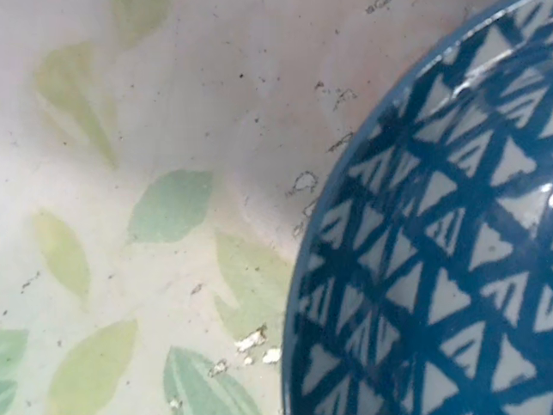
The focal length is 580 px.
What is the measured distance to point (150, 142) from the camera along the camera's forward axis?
15.7 centimetres

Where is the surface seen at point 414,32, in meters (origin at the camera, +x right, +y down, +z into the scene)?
(0.034, -0.040, 0.135)

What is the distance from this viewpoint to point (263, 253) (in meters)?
0.158

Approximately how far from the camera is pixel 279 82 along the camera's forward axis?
0.146m

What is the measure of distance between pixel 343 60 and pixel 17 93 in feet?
0.278

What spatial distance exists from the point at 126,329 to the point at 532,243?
111 mm

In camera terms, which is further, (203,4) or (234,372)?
(234,372)

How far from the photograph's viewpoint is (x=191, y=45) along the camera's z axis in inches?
5.84

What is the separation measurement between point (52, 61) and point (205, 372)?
87mm

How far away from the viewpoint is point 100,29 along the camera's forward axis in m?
0.153

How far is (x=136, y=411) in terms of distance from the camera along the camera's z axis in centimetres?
17.6

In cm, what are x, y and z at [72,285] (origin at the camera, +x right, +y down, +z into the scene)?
(-5.3, 1.9, 17.1)

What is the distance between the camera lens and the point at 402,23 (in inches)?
5.33

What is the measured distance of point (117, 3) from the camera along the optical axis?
0.150 metres

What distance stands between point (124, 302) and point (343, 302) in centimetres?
8.4

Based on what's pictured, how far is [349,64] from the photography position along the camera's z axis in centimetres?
14.0

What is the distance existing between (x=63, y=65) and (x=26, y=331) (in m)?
0.070

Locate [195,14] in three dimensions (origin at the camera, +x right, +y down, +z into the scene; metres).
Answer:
(-0.019, -0.045, 0.146)
